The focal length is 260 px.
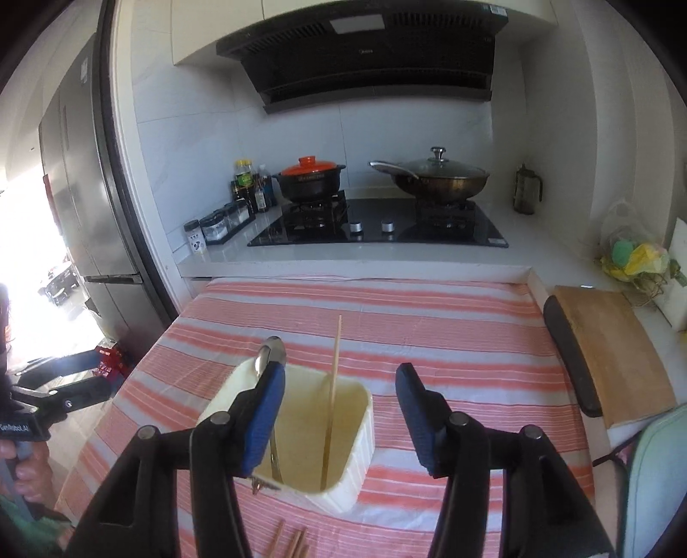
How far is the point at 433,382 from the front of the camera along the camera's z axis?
372 millimetres

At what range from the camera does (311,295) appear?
60.6 centimetres

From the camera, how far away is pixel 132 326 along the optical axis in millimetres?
1032

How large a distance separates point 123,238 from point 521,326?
1.18m

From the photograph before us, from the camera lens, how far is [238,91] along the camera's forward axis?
87.4 cm

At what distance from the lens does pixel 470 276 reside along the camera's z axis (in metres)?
0.56

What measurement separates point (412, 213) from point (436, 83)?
1.731 ft

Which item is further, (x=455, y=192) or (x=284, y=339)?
(x=455, y=192)

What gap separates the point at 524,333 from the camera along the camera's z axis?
0.41 m

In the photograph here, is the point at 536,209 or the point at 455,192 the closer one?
the point at 455,192

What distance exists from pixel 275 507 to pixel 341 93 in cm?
114.5

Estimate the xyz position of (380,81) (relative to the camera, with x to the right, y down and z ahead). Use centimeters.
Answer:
(14.9, -77.7, 70.9)

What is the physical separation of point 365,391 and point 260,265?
522 mm

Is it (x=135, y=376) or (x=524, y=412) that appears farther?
(x=135, y=376)

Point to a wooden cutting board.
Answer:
(618, 356)

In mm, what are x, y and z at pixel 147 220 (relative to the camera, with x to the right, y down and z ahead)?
(-578, -229, 617)

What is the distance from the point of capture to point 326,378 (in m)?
0.27

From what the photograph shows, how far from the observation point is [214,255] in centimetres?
76.5
